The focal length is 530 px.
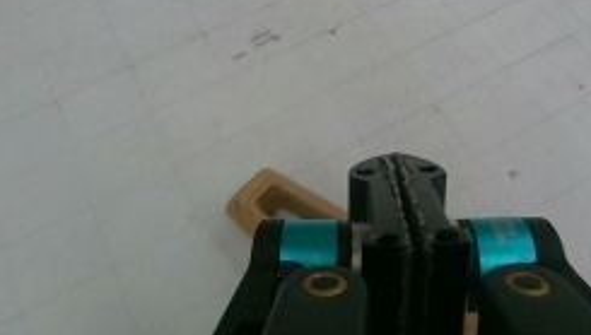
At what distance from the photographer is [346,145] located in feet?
0.466

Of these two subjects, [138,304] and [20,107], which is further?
[20,107]

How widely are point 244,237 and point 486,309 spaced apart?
0.249 ft

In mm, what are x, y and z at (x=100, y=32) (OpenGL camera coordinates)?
(-62, 43, -173)

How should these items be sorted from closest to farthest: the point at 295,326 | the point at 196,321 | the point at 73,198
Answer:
1. the point at 295,326
2. the point at 196,321
3. the point at 73,198

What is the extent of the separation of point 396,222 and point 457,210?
0.055m

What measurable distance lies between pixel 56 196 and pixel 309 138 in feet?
0.229

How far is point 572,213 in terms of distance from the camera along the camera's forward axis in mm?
124

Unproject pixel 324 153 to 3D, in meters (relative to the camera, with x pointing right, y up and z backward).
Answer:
(0.008, 0.004, -0.142)

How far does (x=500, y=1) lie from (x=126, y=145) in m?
0.119

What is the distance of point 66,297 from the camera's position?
13.2 centimetres

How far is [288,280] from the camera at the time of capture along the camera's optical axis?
70 millimetres

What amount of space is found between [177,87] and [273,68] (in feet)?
0.095

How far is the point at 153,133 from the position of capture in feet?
0.499

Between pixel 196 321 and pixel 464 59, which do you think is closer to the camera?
pixel 196 321

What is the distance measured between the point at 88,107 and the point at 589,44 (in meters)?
0.148

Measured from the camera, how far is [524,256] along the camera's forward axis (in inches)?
2.96

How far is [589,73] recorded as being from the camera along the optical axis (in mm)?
143

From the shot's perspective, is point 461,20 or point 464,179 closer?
point 464,179

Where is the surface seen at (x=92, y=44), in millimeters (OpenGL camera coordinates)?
(-63, 39, -171)

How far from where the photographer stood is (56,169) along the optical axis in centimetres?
15.0

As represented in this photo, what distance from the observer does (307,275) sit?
0.071m

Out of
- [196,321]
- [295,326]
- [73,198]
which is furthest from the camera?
[73,198]
